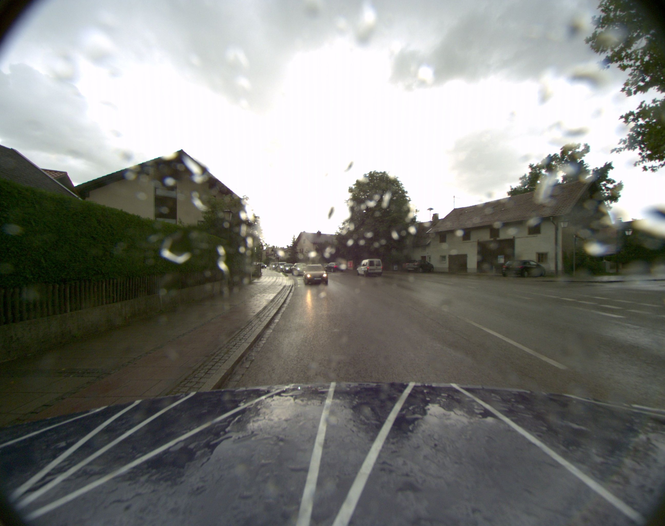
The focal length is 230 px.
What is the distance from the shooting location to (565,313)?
6.75 meters

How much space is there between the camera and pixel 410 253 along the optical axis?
35083 mm

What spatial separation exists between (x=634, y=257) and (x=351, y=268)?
38552mm

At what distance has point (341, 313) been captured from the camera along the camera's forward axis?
760cm

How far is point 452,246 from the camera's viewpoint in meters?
29.1

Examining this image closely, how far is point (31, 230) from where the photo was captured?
3.66 meters

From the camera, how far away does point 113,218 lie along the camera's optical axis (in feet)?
17.4

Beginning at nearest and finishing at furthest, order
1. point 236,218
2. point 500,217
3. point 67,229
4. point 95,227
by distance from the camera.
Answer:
1. point 67,229
2. point 95,227
3. point 236,218
4. point 500,217

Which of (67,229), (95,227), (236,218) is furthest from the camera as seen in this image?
(236,218)

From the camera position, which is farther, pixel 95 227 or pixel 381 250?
pixel 381 250

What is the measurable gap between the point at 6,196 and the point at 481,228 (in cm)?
3124

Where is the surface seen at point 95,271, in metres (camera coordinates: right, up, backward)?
(-4.82, -0.11, -4.72)

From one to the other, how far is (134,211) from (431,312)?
2614 centimetres

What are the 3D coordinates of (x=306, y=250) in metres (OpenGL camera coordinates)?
(-7.93, 4.57, -69.28)

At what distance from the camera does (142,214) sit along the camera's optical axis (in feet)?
70.7

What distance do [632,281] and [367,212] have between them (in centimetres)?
2442

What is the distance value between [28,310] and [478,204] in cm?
3783

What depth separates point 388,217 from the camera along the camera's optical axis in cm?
3177

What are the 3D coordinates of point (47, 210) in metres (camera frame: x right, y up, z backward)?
(-4.86, 0.93, -3.97)

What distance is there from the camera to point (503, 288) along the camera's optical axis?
498 inches

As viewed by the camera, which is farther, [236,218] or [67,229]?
[236,218]

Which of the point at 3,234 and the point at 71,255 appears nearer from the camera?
the point at 3,234

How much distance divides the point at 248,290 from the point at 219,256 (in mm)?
2980
